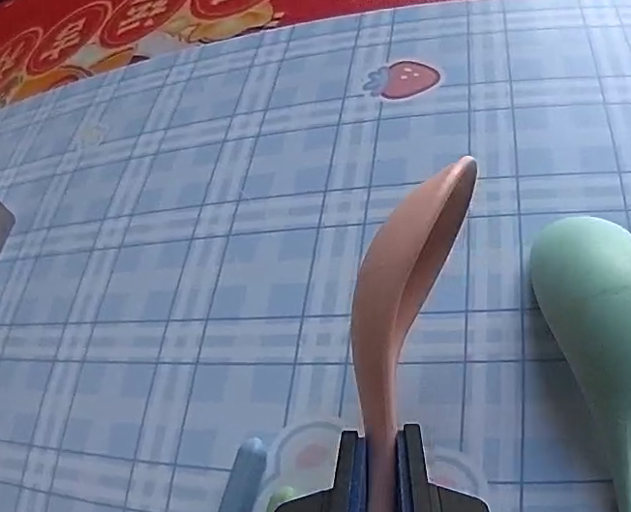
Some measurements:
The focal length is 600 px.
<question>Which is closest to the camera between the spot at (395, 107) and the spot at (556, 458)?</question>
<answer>The spot at (556, 458).</answer>
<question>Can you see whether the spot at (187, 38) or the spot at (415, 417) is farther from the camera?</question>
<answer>The spot at (187, 38).</answer>
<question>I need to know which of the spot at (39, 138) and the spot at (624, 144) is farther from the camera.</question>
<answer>The spot at (39, 138).</answer>
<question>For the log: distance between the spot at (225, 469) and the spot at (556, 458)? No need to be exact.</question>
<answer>About 9 cm.</answer>
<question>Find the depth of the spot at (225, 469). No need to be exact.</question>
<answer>About 17 cm.</answer>
